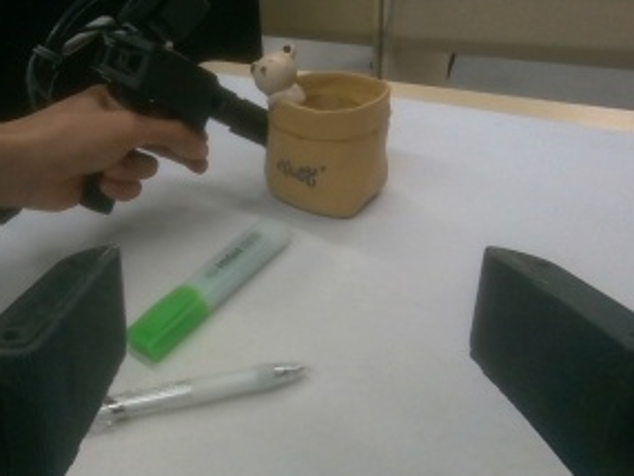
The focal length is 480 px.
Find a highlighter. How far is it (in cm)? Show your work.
Location: (185, 308)
Edge pixels: (196, 272), (222, 302)
Span in pixels = √((222 − 196)² + (302 − 272)²) = 40 px
Physical span ≈ 2.3 cm
Distance = focal length × physical span ÷ span in pixels = 480 × 2.3 ÷ 40 = 27.6 cm
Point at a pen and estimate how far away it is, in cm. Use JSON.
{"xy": [187, 392], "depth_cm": 21.6}
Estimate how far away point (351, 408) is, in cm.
21.0
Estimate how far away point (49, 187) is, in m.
0.276
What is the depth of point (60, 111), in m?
0.272
